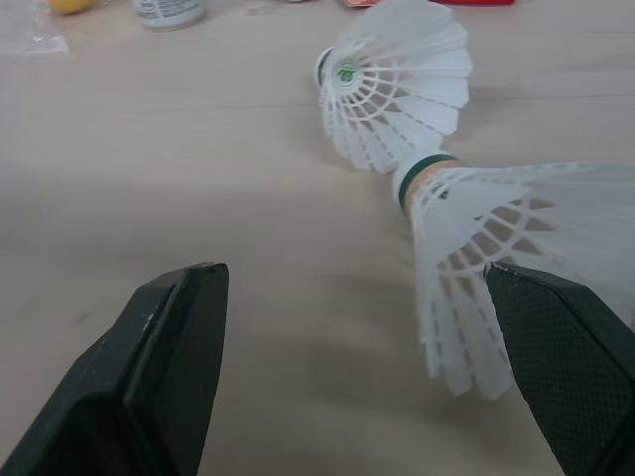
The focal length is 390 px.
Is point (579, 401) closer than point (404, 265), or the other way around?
point (579, 401)

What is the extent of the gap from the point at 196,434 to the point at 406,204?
4.06 inches

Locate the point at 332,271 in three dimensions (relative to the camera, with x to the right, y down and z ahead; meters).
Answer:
(0.005, 0.011, 0.130)

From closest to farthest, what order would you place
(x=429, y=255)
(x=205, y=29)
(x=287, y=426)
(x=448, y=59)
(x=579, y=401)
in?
(x=579, y=401), (x=287, y=426), (x=429, y=255), (x=448, y=59), (x=205, y=29)

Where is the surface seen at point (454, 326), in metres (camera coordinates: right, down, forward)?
(0.039, 0.025, 0.110)

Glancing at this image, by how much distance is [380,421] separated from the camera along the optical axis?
0.093m

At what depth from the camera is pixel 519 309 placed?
0.085 metres

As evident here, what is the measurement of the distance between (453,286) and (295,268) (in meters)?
0.051

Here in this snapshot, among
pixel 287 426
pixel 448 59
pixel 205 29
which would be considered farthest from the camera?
pixel 205 29

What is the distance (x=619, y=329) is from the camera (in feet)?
0.210

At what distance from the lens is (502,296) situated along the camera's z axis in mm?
92

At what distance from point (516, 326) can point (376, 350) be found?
0.037m

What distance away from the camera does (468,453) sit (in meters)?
0.081

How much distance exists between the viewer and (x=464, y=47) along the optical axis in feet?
0.539

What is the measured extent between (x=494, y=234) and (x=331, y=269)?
54 millimetres

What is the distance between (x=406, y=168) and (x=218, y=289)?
0.090 m

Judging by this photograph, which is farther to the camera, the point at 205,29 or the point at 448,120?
the point at 205,29

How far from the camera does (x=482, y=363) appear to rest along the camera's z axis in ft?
0.332

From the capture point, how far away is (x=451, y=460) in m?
0.081

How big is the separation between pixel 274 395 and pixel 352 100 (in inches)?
5.41

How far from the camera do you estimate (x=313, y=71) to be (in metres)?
0.234

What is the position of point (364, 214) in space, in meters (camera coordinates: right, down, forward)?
(0.017, -0.009, 0.149)

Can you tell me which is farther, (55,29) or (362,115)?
(55,29)
